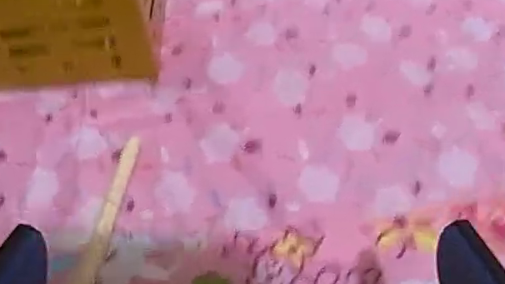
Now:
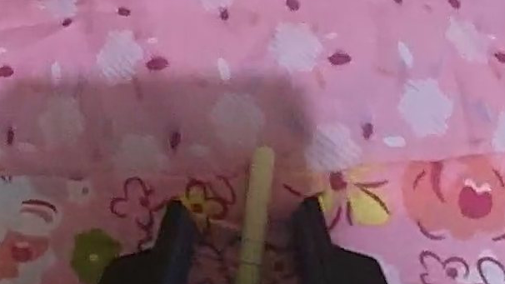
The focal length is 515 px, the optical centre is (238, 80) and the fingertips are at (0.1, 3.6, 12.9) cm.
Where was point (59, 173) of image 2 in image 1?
[176, 231]
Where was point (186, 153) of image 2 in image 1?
[282, 211]
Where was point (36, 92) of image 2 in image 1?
[149, 170]
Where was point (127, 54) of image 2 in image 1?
[225, 140]
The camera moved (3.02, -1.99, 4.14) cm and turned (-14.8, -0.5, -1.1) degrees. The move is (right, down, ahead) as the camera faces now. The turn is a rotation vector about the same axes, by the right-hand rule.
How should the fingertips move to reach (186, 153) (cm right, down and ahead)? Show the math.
Same point in image 1: (282, 211)
Lens distortion: small
Without the rotation = (282, 211) rotated by (14.8, 0.5, 1.1) degrees = (284, 76)
Disparity in x = 284 - 186 = 98 px
Pixels from centre = 284 - 238 = 46 px
Depth = (focal length × move right - pixels from centre × move ahead) / disparity = (515 × 3.02 - 46 × 4.14) / 98 = (1555.3 - 190.44) / 98 = 1364.86 / 98 = 13.9 cm
Right of the camera = (x - centre x) × depth / focal length = (186 - 238) × 13.9 / 515 = -1.4 cm
Down from the camera = (y - centre y) × depth / focal length = (153 - 80) × 13.9 / 515 = 2.0 cm
Offset = (right, down, depth) - fingertips = (-1.4, 2.0, 13.9) - (0.1, 3.6, 12.9) = (-1.5, -1.6, 1.0) cm
Between the fingers? maybe
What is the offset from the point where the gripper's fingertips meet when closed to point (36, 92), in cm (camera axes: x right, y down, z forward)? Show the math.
Same point in image 1: (149, 170)
Lens distortion: too large to triangulate
Estimated depth ≈ 14.8 cm
Right of the camera ≈ -6.2 cm
Down from the camera ≈ 0.4 cm
Offset = (right, down, depth) - fingertips = (-6.2, 0.4, 14.8) - (0.1, 3.6, 12.9) = (-6.3, -3.2, 1.9) cm
Between the fingers? no
